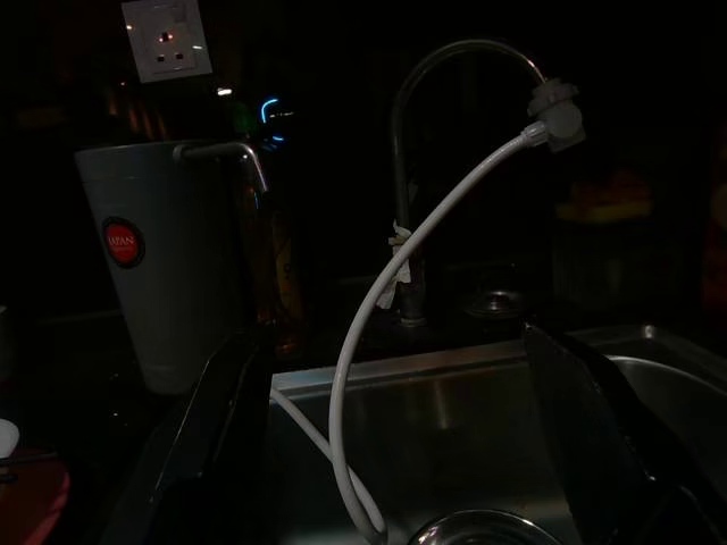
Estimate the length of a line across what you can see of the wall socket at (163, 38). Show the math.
Real size ≈ 8.0 cm
Opposite edges: (131, 45), (202, 30)
Size in the image = √((202 - 131)² + (45 - 30)²) = 73 px
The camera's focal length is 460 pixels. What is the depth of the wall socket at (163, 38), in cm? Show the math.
Distance = focal length × real size / size in the image = 460 × 8.0 / 73 = 50.4 cm
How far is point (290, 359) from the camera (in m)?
0.518
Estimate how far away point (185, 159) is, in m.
0.401
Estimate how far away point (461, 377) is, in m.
0.486
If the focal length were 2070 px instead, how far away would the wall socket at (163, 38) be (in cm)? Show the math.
Distance = focal length × real size / size in the image = 2070 × 8.0 / 73 = 226.8 cm
